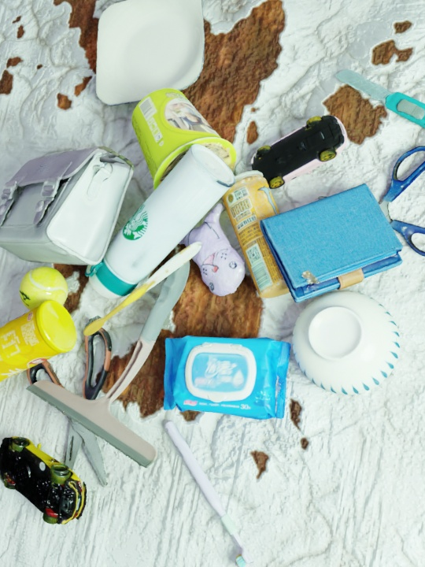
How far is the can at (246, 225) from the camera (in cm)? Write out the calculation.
Opposite edges: (239, 173), (284, 294)
Physical size parallel to the image plane ≈ 15.3 cm
Apparent size = √((284 − 239)² + (294 − 173)²) = 129 px
Focal length ≈ 720 px
Distance = focal length × physical size / apparent size = 720 × 15.3 / 129 = 85.4 cm
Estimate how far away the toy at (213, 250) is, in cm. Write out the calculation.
Opposite edges: (206, 216), (234, 292)
Physical size parallel to the image plane ≈ 10.0 cm
Apparent size = √((234 − 206)² + (292 − 216)²) = 81 px
Distance = focal length × physical size / apparent size = 720 × 10.0 / 81 = 88.9 cm
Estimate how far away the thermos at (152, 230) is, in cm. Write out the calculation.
Opposite edges: (219, 156), (102, 295)
Physical size parallel to the image plane ≈ 22.2 cm
Apparent size = √((219 − 102)² + (295 − 156)²) = 182 px
Distance = focal length × physical size / apparent size = 720 × 22.2 / 182 = 87.8 cm
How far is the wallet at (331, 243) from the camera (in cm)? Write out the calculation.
Opposite edges: (277, 263), (387, 219)
Physical size parallel to the image plane ≈ 13.3 cm
Apparent size = √((387 − 277)² + (263 − 219)²) = 118 px
Distance = focal length × physical size / apparent size = 720 × 13.3 / 118 = 81.2 cm
